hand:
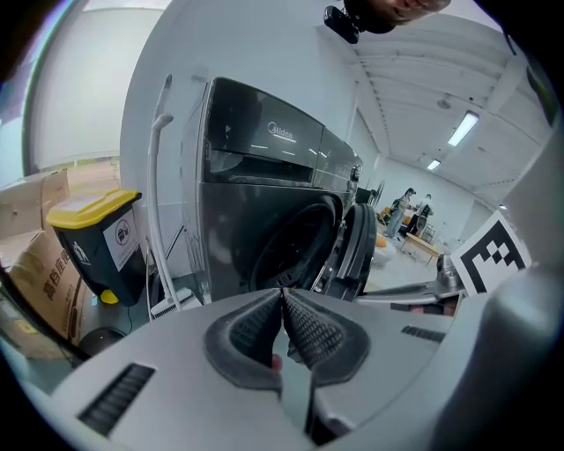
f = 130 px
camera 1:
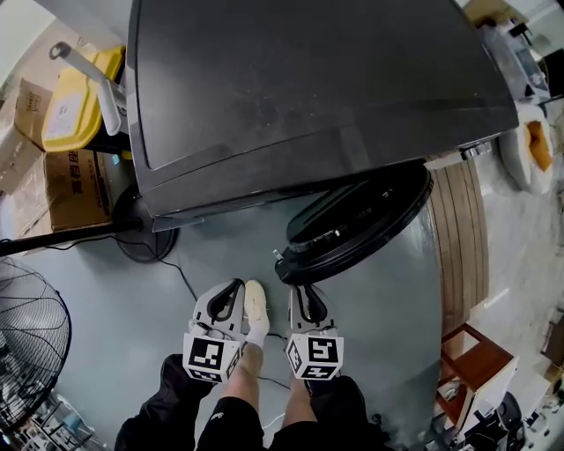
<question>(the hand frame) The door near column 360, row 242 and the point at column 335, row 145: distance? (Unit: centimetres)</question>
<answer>23.7 cm</answer>
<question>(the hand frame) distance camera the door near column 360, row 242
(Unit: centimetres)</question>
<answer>19.5 cm</answer>
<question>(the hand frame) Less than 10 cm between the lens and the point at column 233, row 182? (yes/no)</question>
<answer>No</answer>
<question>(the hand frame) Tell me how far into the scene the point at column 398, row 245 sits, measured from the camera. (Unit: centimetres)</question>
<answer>291.6 cm</answer>
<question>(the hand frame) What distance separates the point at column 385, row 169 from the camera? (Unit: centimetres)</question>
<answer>452.4 cm</answer>
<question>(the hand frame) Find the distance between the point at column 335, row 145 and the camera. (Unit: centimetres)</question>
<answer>28.3 cm</answer>
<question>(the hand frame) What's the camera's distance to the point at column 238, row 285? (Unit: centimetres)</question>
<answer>29.0 cm</answer>
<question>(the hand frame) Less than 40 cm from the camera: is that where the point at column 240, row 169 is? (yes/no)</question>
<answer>Yes</answer>
